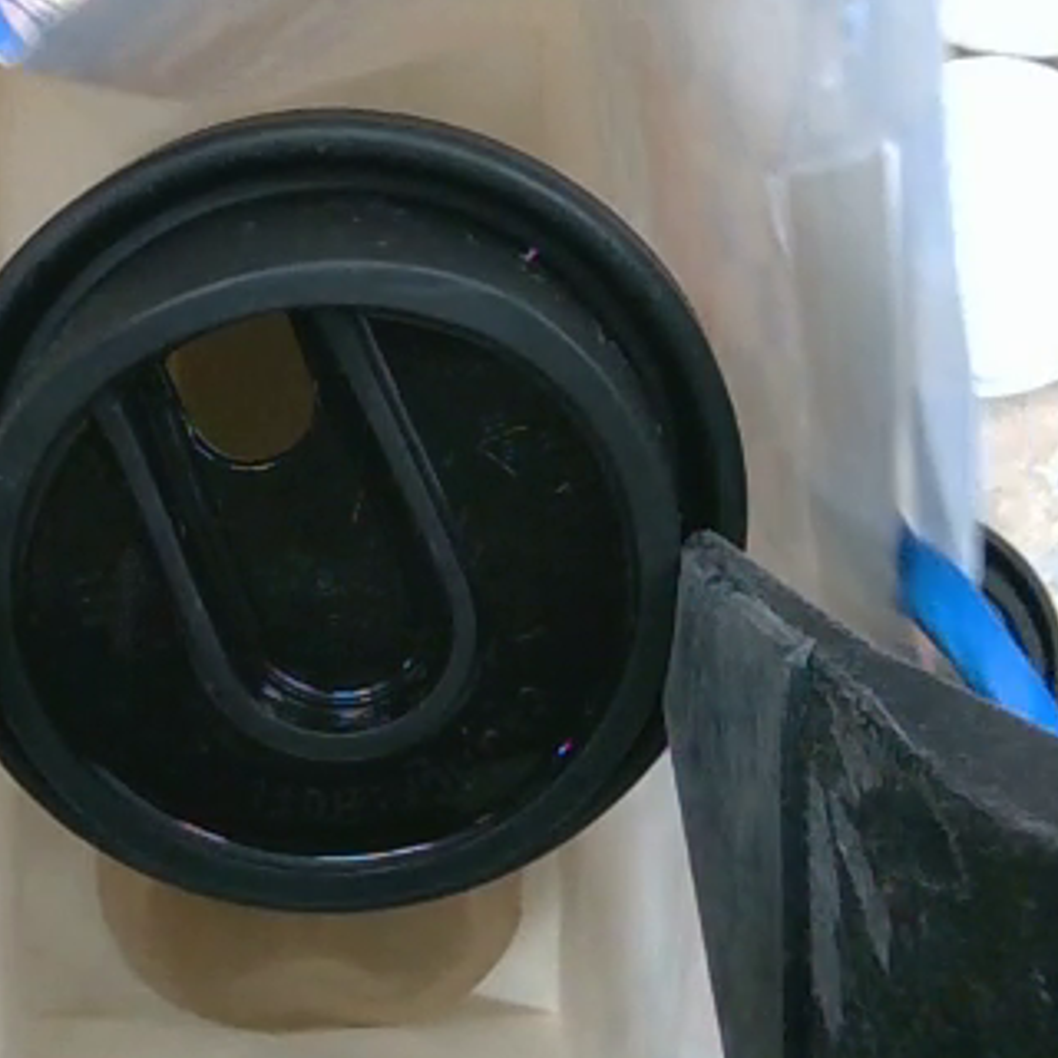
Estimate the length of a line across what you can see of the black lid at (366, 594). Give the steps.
Actual span ≈ 8.4 cm
Endpoints: (220, 129), (459, 890)
Apparent span = sqrt((459 - 220)^2 + (890 - 129)^2) = 798 px
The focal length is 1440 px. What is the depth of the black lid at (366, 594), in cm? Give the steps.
Depth = focal length * actual span / apparent span = 1440 * 8.4 / 798 = 15.2 cm
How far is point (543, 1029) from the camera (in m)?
0.398
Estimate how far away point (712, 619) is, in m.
0.127
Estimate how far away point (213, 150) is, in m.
0.144
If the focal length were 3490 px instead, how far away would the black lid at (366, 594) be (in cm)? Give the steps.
Depth = focal length * actual span / apparent span = 3490 * 8.4 / 798 = 36.7 cm
